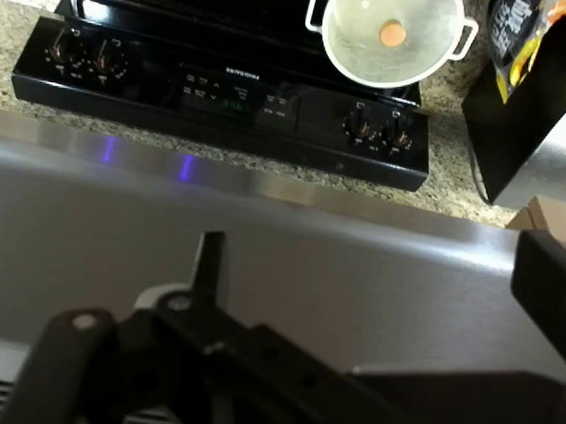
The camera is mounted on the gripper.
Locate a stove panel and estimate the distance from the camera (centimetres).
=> (243, 112), 93 cm
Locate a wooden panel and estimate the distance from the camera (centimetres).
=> not visible
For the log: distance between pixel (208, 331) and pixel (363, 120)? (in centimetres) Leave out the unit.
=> 92
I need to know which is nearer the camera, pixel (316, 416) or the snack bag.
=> pixel (316, 416)
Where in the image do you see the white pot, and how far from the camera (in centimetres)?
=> (373, 46), 94 cm
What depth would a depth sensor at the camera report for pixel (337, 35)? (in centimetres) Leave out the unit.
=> 91
